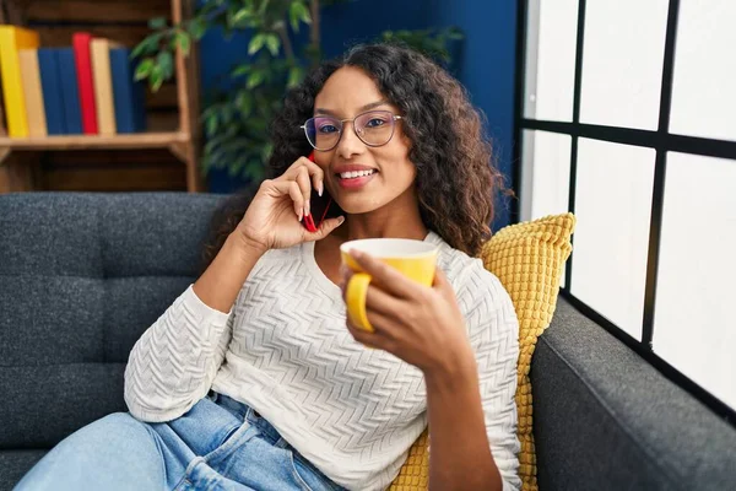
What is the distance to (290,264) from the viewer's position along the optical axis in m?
1.16

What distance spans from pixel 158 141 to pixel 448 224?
4.76ft

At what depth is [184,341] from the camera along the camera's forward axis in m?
1.04

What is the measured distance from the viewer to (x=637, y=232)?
47.9 inches

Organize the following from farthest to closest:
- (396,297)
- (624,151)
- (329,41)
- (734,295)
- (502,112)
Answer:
1. (329,41)
2. (502,112)
3. (624,151)
4. (734,295)
5. (396,297)

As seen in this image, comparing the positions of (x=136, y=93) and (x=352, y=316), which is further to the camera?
(x=136, y=93)

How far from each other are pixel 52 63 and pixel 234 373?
162 centimetres

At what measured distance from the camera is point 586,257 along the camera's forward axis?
1479 mm

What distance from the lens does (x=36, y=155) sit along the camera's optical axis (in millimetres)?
2602

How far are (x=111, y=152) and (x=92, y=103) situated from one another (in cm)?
45

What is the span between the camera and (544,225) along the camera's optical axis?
121 cm

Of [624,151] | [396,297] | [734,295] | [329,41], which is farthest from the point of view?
[329,41]

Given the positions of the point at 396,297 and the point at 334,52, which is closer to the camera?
the point at 396,297

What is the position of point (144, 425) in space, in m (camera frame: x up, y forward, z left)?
(-0.30, 1.09, 0.38)

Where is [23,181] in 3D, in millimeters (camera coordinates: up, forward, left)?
(251, 2518, 1340)

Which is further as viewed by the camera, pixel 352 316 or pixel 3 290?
pixel 3 290

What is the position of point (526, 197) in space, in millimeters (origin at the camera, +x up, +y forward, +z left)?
(142, 1892, -465)

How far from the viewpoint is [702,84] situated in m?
0.99

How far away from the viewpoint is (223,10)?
2.44 meters

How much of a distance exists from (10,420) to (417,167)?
1012 millimetres

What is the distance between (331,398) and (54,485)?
0.42m

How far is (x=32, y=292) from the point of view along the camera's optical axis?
1.39 m

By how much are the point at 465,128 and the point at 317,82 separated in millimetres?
298
